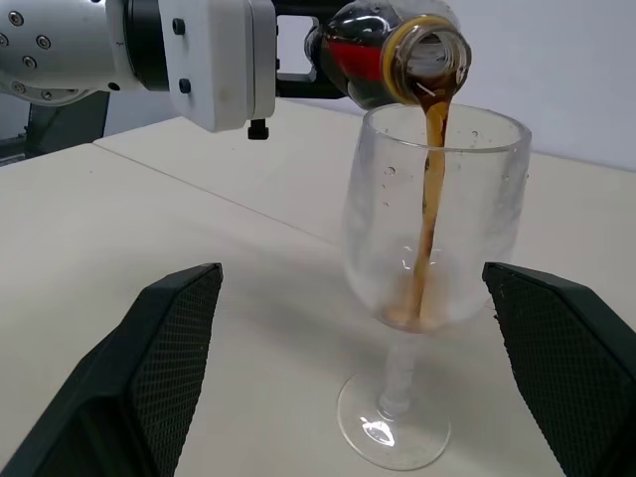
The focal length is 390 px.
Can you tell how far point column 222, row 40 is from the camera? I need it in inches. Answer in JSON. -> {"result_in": 5}
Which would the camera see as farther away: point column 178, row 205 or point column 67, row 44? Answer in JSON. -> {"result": "point column 178, row 205"}
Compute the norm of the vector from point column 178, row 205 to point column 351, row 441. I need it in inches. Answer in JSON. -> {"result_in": 13}
